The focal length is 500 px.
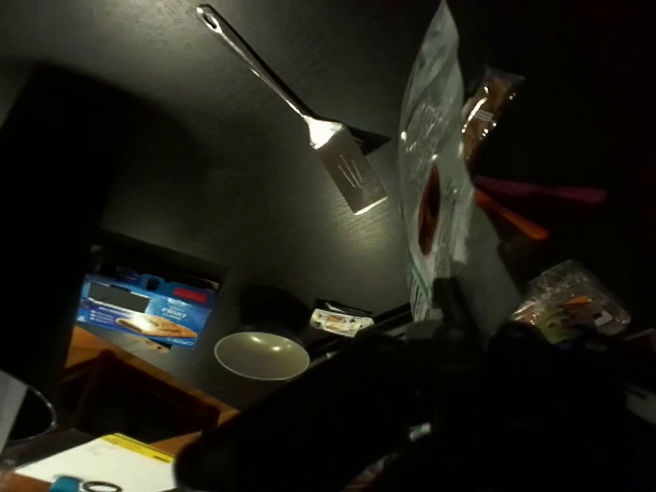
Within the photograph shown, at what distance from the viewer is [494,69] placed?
0.516m

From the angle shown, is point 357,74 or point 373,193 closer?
point 357,74

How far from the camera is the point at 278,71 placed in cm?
54.5

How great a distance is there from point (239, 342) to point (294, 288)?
0.558 ft

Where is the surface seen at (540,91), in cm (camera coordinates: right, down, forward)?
(23.1, -16.9, 53.0)

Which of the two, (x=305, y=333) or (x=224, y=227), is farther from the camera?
(x=305, y=333)

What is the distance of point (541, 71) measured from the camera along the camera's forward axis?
515 millimetres

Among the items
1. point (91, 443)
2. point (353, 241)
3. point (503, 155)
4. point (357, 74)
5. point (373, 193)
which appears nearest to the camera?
point (357, 74)

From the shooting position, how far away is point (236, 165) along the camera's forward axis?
25.64 inches

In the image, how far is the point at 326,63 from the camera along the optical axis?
533 millimetres

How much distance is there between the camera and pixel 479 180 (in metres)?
0.629

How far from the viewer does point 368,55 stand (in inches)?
20.54

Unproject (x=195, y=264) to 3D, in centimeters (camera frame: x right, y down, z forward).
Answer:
(-20.8, 3.0, 81.2)

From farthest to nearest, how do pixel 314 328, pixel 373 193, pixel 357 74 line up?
pixel 314 328, pixel 373 193, pixel 357 74

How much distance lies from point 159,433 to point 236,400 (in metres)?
1.719

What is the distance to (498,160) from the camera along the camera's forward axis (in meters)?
0.604

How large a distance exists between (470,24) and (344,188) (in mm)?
255

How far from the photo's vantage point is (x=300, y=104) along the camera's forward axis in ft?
1.880

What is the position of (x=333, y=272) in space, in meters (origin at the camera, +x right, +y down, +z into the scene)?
(0.010, 0.042, 0.803)

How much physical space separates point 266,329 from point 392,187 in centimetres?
33.8

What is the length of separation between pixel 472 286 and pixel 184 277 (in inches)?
28.79

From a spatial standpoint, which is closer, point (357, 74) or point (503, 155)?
point (357, 74)

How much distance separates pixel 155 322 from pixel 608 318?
71.6 centimetres
